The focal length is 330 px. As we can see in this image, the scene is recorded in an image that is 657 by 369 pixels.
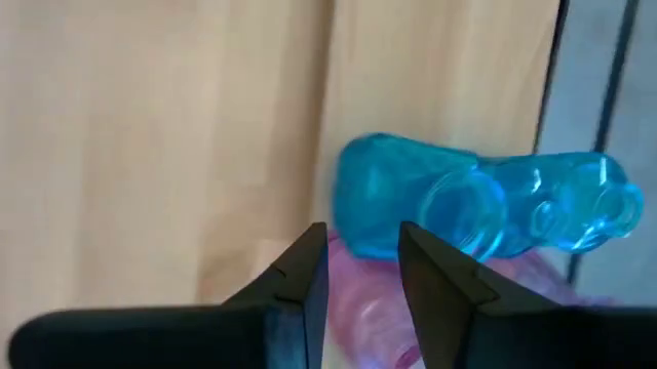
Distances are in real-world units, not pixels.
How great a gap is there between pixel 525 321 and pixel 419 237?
0.045 meters

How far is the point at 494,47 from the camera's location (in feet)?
0.906

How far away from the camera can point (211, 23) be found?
10.20 inches

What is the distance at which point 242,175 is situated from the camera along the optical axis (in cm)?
28.1

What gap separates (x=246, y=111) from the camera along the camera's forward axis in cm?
27.5

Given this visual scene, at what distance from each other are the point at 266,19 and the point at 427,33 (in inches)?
5.06

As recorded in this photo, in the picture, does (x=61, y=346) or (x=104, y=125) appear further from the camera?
(x=104, y=125)

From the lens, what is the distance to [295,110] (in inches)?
11.20

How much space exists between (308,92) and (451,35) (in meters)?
0.123

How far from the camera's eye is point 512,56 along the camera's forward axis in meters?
0.282

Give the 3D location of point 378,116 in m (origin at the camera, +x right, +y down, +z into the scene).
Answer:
(0.039, -0.054, 0.259)

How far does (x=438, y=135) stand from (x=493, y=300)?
231 mm

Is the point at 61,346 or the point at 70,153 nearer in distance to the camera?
the point at 61,346

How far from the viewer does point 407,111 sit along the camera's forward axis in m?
0.264

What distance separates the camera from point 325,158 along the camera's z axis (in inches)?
9.96

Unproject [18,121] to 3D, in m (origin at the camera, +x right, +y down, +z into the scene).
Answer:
(-0.220, -0.046, 0.236)

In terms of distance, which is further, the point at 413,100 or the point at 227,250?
the point at 227,250

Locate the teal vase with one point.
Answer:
(431, 209)
